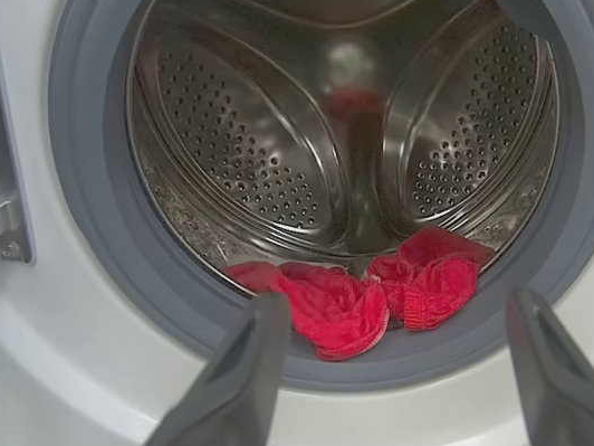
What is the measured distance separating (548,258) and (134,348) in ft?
0.933

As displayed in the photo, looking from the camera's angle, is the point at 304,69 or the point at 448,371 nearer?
the point at 448,371

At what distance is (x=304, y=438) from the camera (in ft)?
1.379

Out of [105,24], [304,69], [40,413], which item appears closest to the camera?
[105,24]

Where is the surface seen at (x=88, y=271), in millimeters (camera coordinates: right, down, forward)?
(-127, 31, 366)

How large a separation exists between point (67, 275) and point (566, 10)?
0.333 metres

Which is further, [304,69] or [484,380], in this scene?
[304,69]

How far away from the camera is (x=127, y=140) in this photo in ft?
1.181

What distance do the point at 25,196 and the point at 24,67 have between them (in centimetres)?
7.5

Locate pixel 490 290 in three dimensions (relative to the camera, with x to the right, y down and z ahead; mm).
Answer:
(145, 52, 393)

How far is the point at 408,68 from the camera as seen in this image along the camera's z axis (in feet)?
1.949

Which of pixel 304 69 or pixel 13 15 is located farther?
pixel 304 69

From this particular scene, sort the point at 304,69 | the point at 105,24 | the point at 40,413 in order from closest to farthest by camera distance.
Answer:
the point at 105,24
the point at 40,413
the point at 304,69

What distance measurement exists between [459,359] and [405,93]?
0.343 metres

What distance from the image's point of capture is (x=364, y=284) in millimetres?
447

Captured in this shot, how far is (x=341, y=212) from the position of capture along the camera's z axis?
674 millimetres

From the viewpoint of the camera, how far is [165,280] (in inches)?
14.60

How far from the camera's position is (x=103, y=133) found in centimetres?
32.4

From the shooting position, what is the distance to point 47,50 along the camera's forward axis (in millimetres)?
307

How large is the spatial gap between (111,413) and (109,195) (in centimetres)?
16.2

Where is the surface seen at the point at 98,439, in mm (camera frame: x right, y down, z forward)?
(-135, 151, 407)

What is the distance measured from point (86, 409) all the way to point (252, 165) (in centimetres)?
33.1

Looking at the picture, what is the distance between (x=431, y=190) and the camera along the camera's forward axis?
634mm
